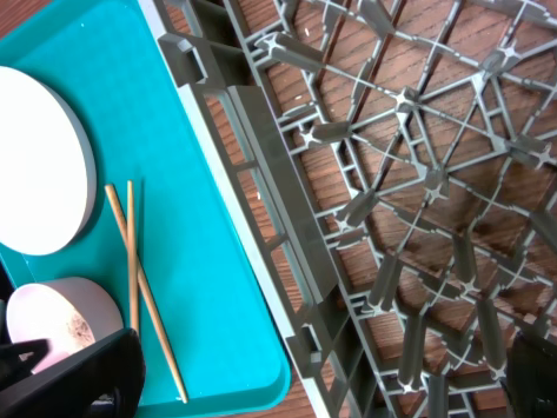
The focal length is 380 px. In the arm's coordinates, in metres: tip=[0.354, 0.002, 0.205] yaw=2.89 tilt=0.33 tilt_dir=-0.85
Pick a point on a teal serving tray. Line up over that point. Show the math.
Teal serving tray: at (204, 271)
Spot straight below the gripper: (400, 193)
Error right in the picture: about -0.179 m
Error up in the picture: about -0.088 m
Picture right, in the arm's axes = (cos(yaw), sin(yaw)) = (cos(2.89), sin(2.89)) = (-0.969, 0.249)
Picture up, in the arm's axes = (-sin(yaw), cos(yaw)) = (-0.249, -0.969)
Move = error right * picture right + error up * picture up = -0.179 * (-0.969, 0.249) + (-0.088) * (-0.249, -0.969) = (0.195, 0.041) m
Goal = tip + move = (0.354, 0.002) + (0.195, 0.041) = (0.549, 0.043) m
Distance to move = sqrt(0.195^2 + 0.041^2) = 0.199 m
Already lined up (within 0.02 m)? 0.199 >= 0.02, so no
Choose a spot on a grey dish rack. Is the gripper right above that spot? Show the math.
Grey dish rack: at (457, 212)
Spot straight below the gripper: (400, 193)
Error right in the picture: about 0.042 m
Error up in the picture: about -0.012 m
Picture right, in the arm's axes = (cos(yaw), sin(yaw)) = (cos(2.89), sin(2.89)) = (-0.969, 0.249)
Picture up, in the arm's axes = (-sin(yaw), cos(yaw)) = (-0.249, -0.969)
Move = error right * picture right + error up * picture up = 0.042 * (-0.969, 0.249) + (-0.012) * (-0.249, -0.969) = (-0.038, 0.022) m
Goal = tip + move = (0.354, 0.002) + (-0.038, 0.022) = (0.316, 0.024) m
Distance to move = sqrt((-0.038)^2 + 0.022^2) = 0.044 m
Lined up (within 0.02 m)? 0.044 >= 0.02, so no
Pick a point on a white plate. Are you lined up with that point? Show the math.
White plate: at (15, 159)
Spot straight below the gripper: (400, 193)
Error right in the picture: about -0.397 m
Error up in the picture: about 0.010 m
Picture right, in the arm's axes = (cos(yaw), sin(yaw)) = (cos(2.89), sin(2.89)) = (-0.969, 0.249)
Picture up, in the arm's axes = (-sin(yaw), cos(yaw)) = (-0.249, -0.969)
Move = error right * picture right + error up * picture up = -0.397 * (-0.969, 0.249) + 0.010 * (-0.249, -0.969) = (0.382, -0.109) m
Goal = tip + move = (0.354, 0.002) + (0.382, -0.109) = (0.736, -0.107) m
Distance to move = sqrt(0.382^2 + (-0.109)^2) = 0.397 m
Lined up (within 0.02 m)? 0.397 >= 0.02, so no
